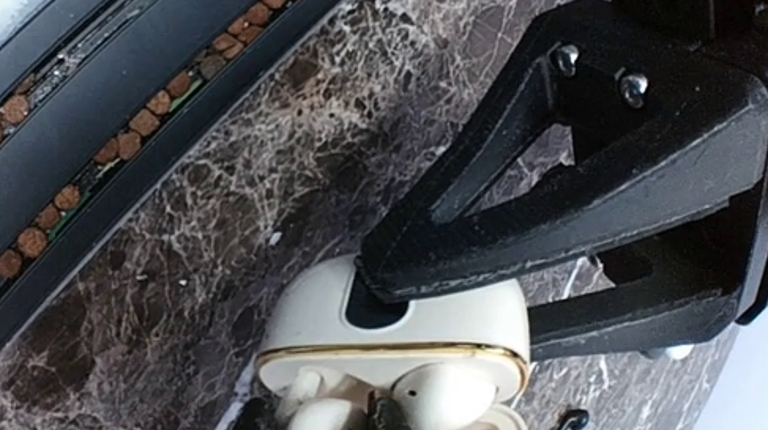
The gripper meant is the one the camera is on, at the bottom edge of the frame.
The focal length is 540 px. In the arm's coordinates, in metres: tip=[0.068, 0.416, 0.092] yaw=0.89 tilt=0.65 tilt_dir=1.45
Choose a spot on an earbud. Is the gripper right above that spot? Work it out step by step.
Earbud: pixel (443, 397)
Going straight down, the gripper lands at: (319, 420)
Offset right in the picture ≈ 0.012 m
Offset up in the picture ≈ 0.010 m
Picture right, in the arm's axes = (cos(yaw), sin(yaw)) = (cos(0.89), sin(0.89)) = (0.629, 0.777)
Picture up, in the arm's axes = (-sin(yaw), cos(yaw)) = (-0.777, 0.629)
Move = offset right * picture right + offset up * picture up = 0.012 * (0.629, 0.777) + 0.010 * (-0.777, 0.629) = (0.000, 0.016) m
New position = tip + move = (0.068, 0.416) + (0.000, 0.016) = (0.068, 0.432) m
Length of the move = sqrt(0.000^2 + 0.016^2) = 0.016 m
Lined up (within 0.02 m)? 0.016 < 0.02, so yes
